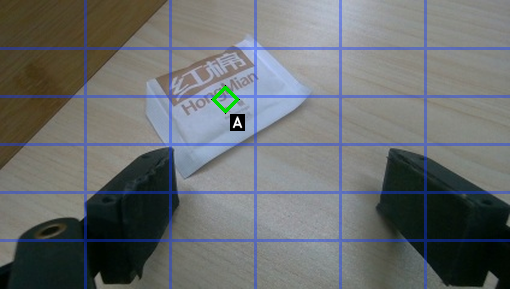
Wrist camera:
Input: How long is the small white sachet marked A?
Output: I'd put the small white sachet marked A at 6.9cm.
